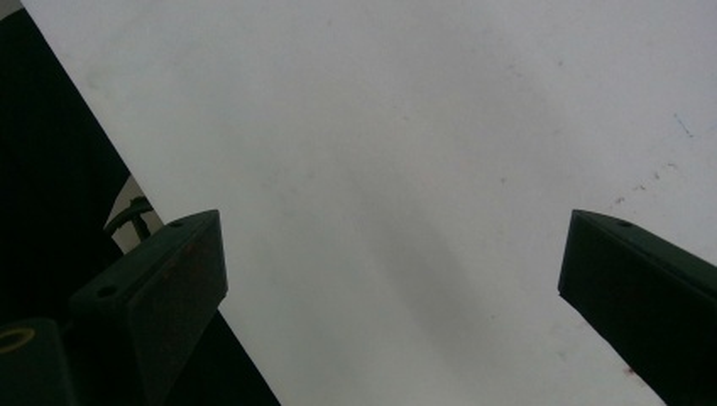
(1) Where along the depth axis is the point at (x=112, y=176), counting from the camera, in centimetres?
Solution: 38.5
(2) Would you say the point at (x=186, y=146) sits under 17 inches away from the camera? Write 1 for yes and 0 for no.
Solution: 1
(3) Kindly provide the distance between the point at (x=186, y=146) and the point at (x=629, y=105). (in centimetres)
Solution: 23.2
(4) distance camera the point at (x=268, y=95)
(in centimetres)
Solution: 19.9
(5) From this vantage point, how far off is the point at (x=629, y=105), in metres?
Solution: 0.181
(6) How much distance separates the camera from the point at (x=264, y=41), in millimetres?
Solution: 200
